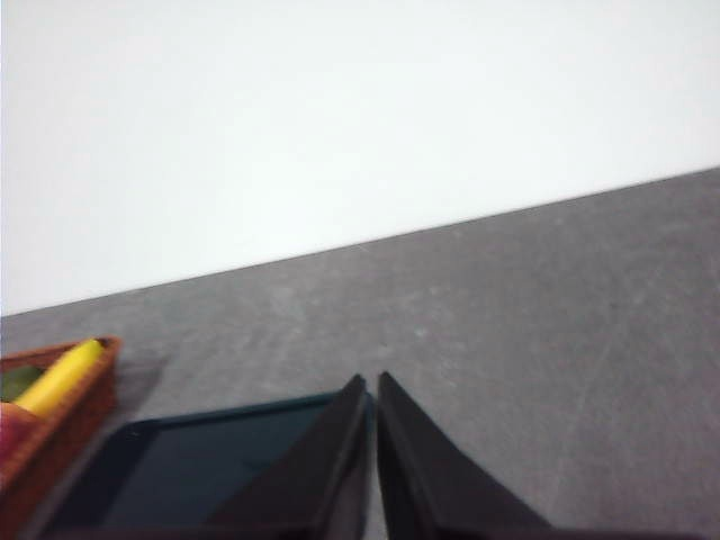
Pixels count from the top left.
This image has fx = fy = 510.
Q: How much further from the lens than the surface at (x=628, y=365) is the surface at (x=62, y=181)?
A: About 36.6 cm.
Q: How far is the surface at (x=272, y=286) from me, looking through this camera?
A: About 72.5 cm.
Q: Would you say the surface at (x=563, y=482) is behind the surface at (x=600, y=226), depth-wise, from the camera's view?
A: Nope.
Q: I want to know how far the surface at (x=689, y=38) is from the camera.
A: About 62.2 cm.
